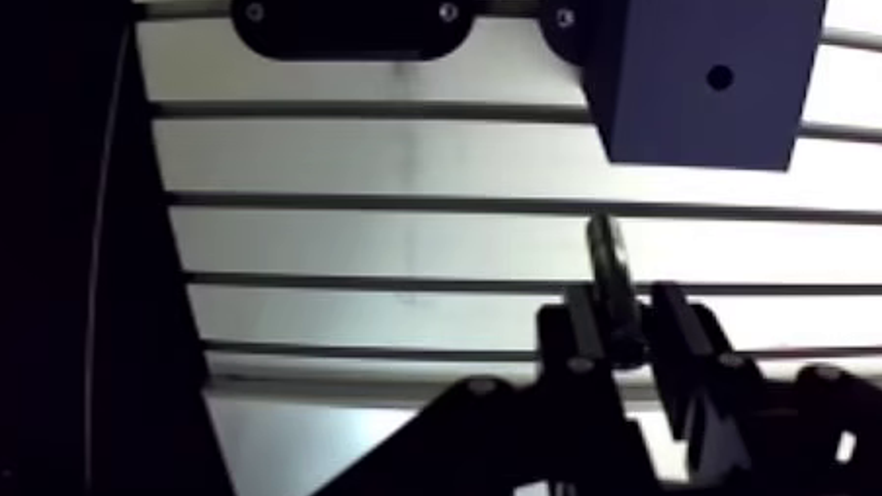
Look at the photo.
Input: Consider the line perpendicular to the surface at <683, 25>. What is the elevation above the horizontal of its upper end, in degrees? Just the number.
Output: 89
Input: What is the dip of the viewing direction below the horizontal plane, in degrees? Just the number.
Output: 55
